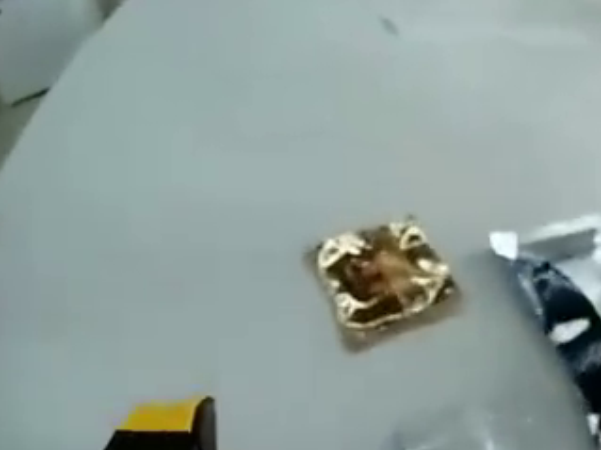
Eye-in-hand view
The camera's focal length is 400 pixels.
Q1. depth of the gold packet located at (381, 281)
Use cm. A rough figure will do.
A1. Around 20 cm.

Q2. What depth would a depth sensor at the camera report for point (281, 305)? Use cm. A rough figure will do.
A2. 20 cm, roughly.

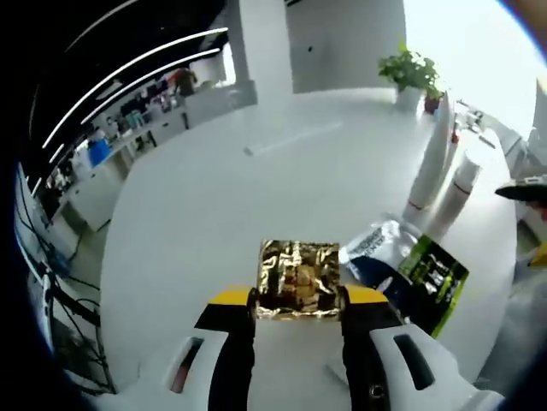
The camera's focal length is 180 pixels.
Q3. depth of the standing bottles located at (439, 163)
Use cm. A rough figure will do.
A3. Around 14 cm.

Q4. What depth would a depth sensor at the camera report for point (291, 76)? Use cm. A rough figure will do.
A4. 223 cm, roughly.

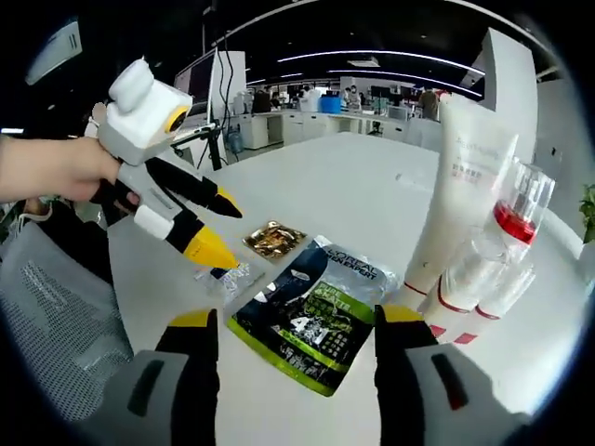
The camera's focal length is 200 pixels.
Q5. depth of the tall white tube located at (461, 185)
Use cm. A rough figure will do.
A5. Around 9 cm.

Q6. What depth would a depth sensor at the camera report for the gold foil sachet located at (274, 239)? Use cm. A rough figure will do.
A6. 26 cm, roughly.

